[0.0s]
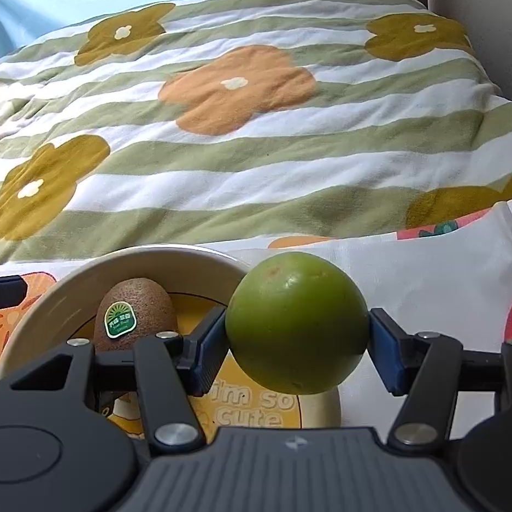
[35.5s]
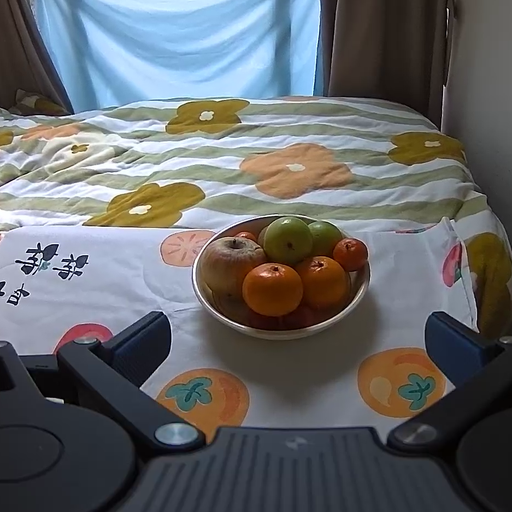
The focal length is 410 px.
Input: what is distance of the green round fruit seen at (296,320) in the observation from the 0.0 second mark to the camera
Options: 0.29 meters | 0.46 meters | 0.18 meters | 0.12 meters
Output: 0.12 meters
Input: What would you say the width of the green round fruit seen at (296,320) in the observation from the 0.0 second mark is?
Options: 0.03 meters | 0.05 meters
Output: 0.05 meters
